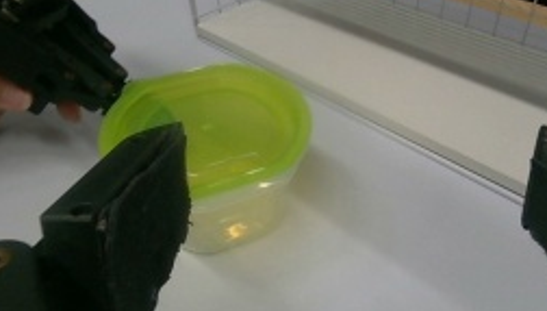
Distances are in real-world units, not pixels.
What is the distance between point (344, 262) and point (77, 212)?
19.6cm

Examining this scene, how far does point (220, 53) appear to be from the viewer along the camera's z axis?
413 millimetres

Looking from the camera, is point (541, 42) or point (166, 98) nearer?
point (166, 98)

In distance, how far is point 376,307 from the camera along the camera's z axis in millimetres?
226

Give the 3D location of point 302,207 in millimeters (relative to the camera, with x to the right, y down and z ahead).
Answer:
(18, 30, 276)

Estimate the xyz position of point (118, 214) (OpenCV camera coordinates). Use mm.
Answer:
(-22, 8, 68)

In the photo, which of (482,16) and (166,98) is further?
(482,16)

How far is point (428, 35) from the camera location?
0.39m

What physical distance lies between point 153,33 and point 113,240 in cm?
40.9

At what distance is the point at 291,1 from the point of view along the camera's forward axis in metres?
0.46

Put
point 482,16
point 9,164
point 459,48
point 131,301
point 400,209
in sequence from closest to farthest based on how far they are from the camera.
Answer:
point 131,301
point 400,209
point 9,164
point 459,48
point 482,16

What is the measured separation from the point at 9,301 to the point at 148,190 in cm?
2.5

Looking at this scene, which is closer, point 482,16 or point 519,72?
point 519,72

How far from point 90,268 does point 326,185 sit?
228mm

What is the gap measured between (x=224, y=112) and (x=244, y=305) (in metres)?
0.12

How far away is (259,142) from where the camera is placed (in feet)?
0.97

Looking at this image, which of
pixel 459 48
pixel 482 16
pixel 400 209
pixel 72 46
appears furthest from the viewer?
pixel 482 16

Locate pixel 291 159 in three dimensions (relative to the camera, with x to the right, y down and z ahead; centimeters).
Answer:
(1.0, 0.2, 24.2)

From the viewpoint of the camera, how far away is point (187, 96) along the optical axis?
30.2 centimetres

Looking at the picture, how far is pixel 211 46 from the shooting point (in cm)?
42.2

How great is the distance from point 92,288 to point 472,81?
32.8 centimetres

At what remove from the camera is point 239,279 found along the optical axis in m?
0.24

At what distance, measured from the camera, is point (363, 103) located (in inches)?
12.86
